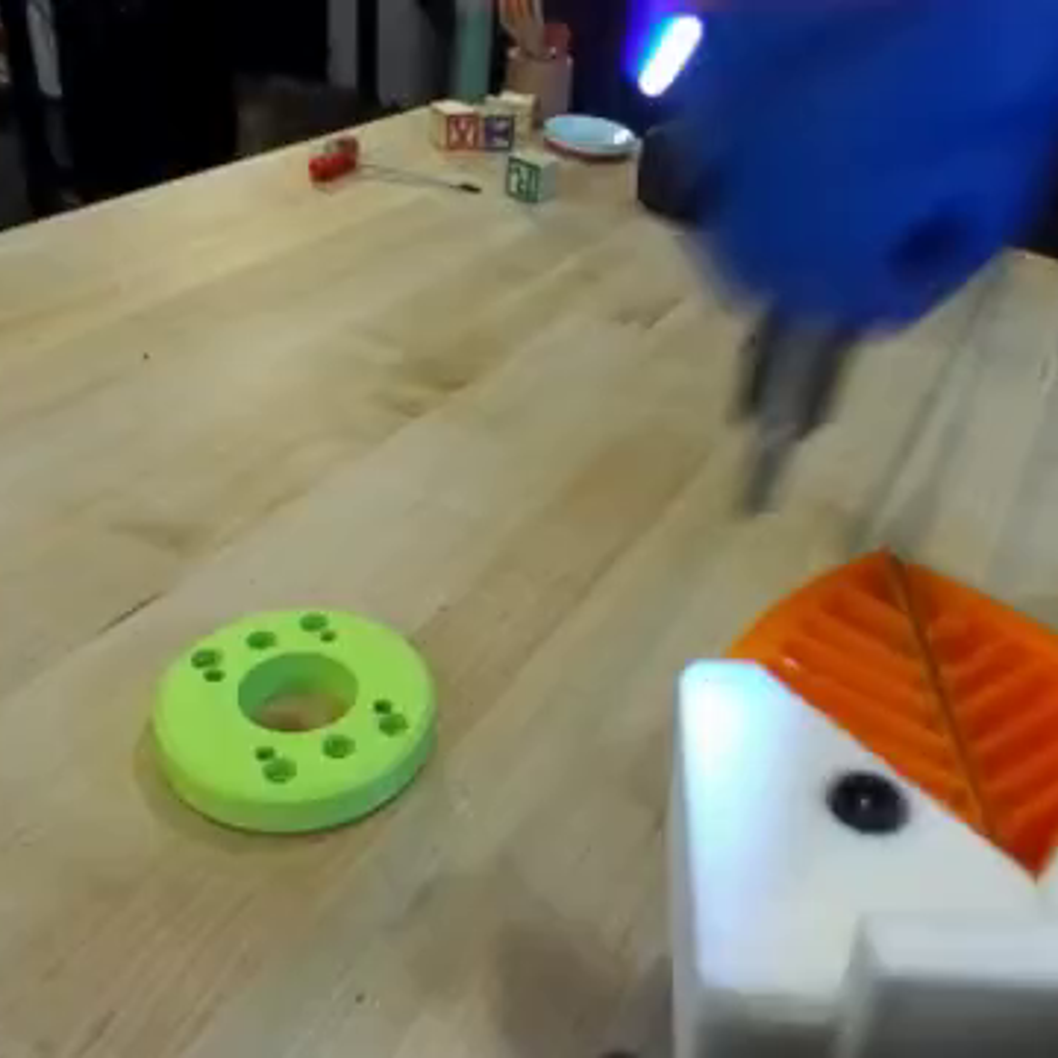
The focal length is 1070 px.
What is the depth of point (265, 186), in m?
0.774
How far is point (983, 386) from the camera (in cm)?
68.0
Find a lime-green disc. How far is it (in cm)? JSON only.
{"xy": [295, 700], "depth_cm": 37.2}
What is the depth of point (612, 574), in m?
0.466
